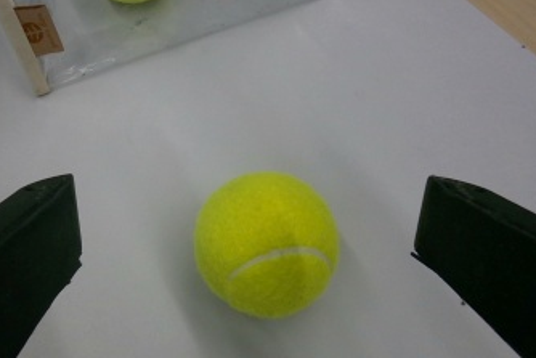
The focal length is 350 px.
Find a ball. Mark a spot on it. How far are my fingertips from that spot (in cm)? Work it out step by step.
Where the fingertips would meet: pixel (245, 185), depth ≈ 11.2 cm
Ball: pixel (267, 243), depth ≈ 13.4 cm
Forward = object depth − fingertip depth = 13.4 − 11.2 = 2.2 cm
Right of the fingertips ≈ 1.0 cm
Down from the fingertips ≈ 2.4 cm
Distance = √(forward² + right² + down²) = √(2.2² + 1.0² + 2.4²) = 3.4 cm
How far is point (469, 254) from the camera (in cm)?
7.3
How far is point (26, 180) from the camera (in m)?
0.212
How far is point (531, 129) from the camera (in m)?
0.235
